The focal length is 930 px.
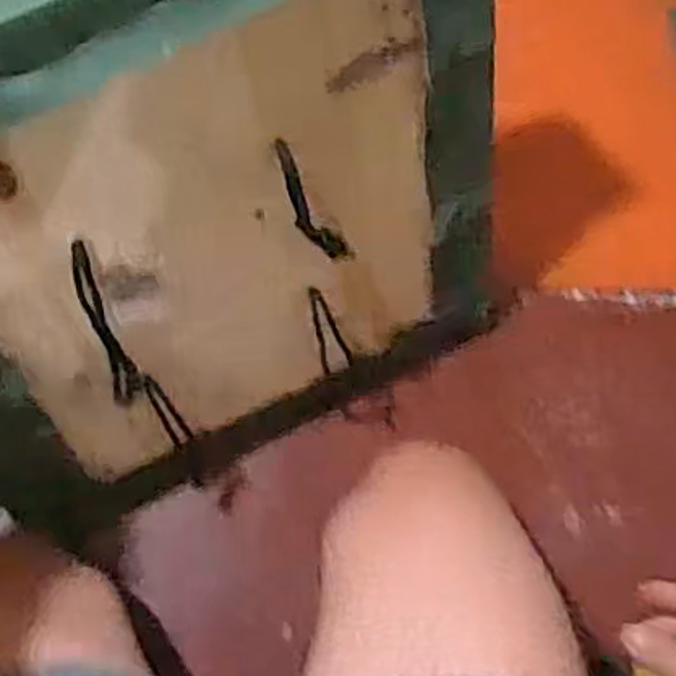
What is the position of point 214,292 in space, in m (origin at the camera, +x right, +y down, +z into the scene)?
(-0.097, -0.036, 0.716)

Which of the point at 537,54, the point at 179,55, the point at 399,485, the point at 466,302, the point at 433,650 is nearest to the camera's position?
the point at 179,55

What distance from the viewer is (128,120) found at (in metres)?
0.56

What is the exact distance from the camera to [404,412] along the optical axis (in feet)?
3.04

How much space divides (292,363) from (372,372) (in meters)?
0.14

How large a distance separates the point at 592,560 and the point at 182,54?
62.5 centimetres

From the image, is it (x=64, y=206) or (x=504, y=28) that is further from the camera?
(x=504, y=28)

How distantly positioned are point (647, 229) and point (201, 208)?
55.1cm

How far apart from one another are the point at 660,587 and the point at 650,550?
0.866ft

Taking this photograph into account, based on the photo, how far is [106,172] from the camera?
0.58 meters

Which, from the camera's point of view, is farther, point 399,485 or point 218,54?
point 399,485

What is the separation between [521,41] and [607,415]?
0.43 meters

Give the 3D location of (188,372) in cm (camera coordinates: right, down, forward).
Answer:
(-12.5, 2.7, 76.4)

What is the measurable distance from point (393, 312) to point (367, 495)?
0.531 feet

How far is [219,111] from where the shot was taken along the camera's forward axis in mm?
589

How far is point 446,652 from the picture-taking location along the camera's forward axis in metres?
0.69

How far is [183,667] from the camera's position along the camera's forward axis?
0.88 m

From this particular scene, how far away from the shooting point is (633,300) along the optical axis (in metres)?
0.98

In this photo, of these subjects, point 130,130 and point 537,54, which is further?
point 537,54

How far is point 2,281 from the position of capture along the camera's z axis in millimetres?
597

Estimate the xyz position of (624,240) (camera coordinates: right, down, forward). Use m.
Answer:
(0.301, -0.105, 0.999)

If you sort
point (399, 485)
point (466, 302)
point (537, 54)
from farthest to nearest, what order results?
point (537, 54) → point (466, 302) → point (399, 485)

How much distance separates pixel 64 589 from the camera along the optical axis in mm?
724
